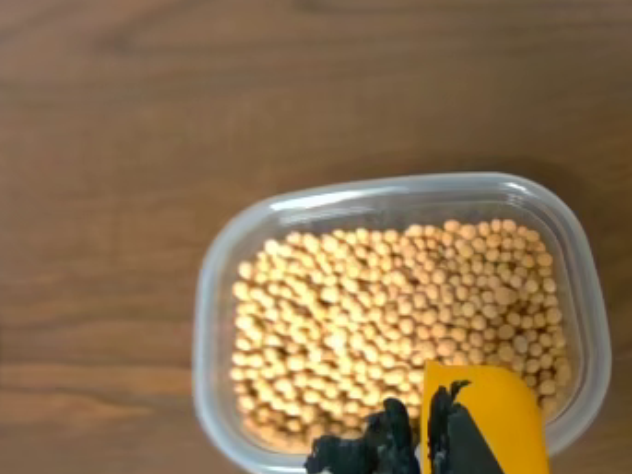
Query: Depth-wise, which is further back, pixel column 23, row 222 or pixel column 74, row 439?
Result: pixel column 23, row 222
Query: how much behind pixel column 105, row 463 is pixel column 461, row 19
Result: about 2.7 inches
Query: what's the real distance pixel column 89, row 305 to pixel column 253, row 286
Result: about 4.9 inches
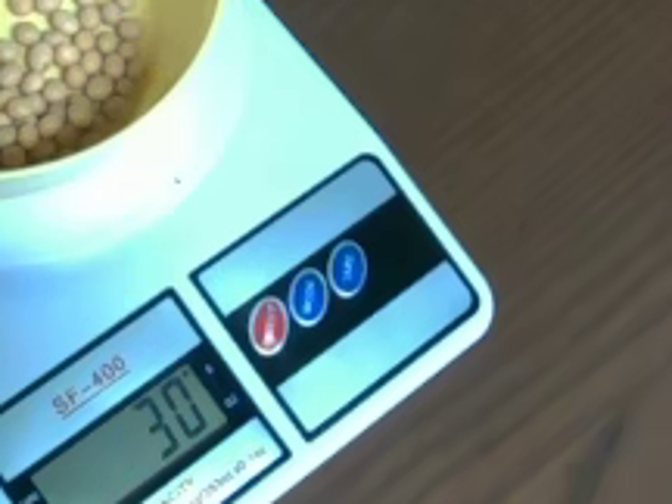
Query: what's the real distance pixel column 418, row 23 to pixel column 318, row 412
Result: about 5.6 inches
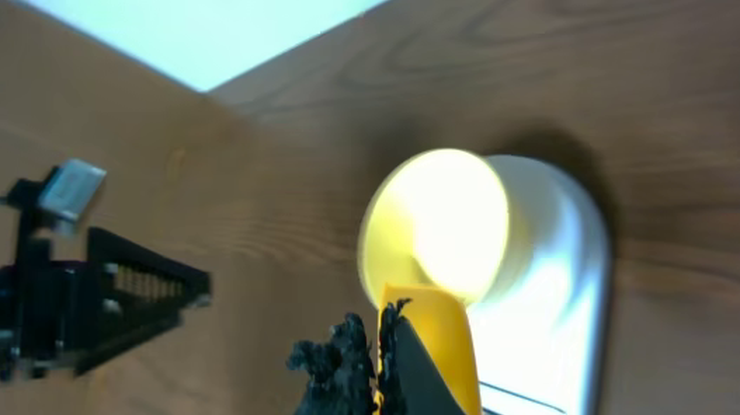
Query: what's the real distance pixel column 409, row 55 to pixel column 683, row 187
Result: about 12.6 inches
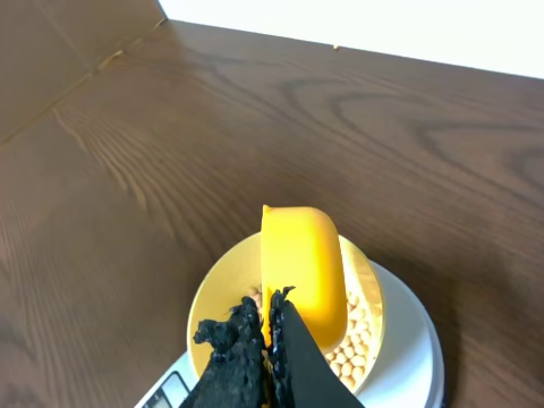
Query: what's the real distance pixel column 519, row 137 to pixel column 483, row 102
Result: about 2.3 inches
